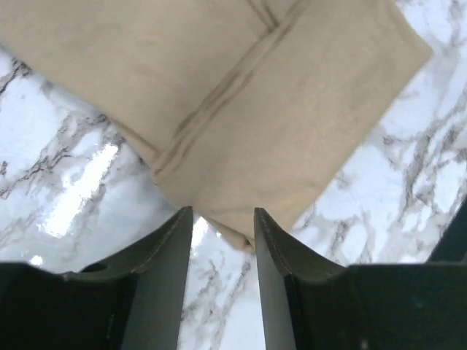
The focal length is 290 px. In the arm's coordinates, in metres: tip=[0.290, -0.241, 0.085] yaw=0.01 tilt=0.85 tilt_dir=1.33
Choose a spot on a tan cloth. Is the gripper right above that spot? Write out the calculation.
Tan cloth: at (245, 98)
Going straight down, the gripper lands at: (206, 201)
Offset right in the image ~ 0.031 m
Offset up in the image ~ 0.074 m
Image right, in the arm's axes = (cos(yaw), sin(yaw)) = (cos(0.01), sin(0.01)) = (1.000, 0.010)
Image up, in the arm's axes = (-sin(yaw), cos(yaw)) = (-0.010, 1.000)
Move = offset right * image right + offset up * image up = 0.031 * (1.000, 0.010) + 0.074 * (-0.010, 1.000) = (0.030, 0.074) m
Goal = tip + move = (0.290, -0.241) + (0.030, 0.074) = (0.320, -0.167) m
Distance to move = sqrt(0.030**2 + 0.074**2) = 0.080 m
Lined up (within 0.02 m)? 0.080 >= 0.02, so no
